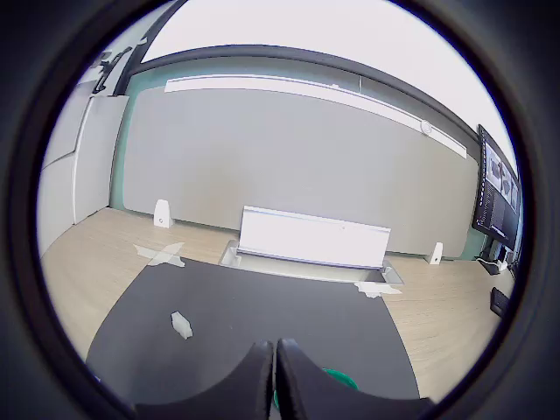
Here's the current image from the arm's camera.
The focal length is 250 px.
quick q: the spot at pixel (440, 265) under 30 cm from the cam? Return a boolean.
false

the depth at the spot at pixel (185, 221), in centimetres?
55.1 cm

What's the distance between the spot at pixel (200, 212) and the spot at pixel (185, 221), in centimetres?
8.0 cm

Give me the depth of the spot at pixel (428, 239). Give it in centimetres.
51.5 cm

does the spot at pixel (355, 84) sit further than 19 cm away from the lens
Return a boolean.
true

